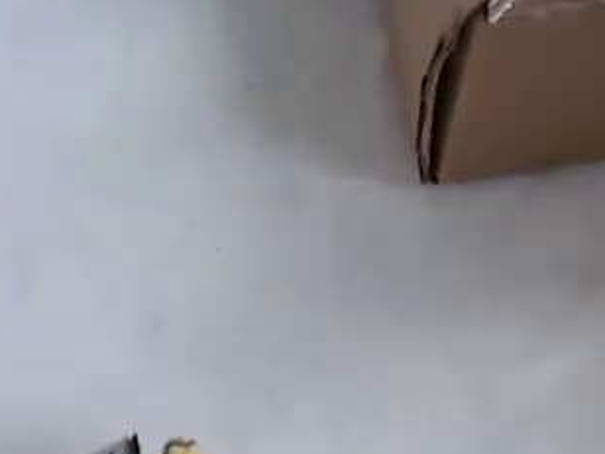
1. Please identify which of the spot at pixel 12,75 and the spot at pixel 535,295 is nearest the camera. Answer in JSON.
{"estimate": "spot at pixel 535,295"}
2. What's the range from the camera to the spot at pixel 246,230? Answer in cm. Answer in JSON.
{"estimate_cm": 17.6}
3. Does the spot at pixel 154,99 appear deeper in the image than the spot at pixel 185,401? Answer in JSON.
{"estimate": true}
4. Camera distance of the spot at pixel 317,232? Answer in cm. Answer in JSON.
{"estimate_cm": 17.6}
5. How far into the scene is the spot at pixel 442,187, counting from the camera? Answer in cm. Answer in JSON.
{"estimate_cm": 17.9}
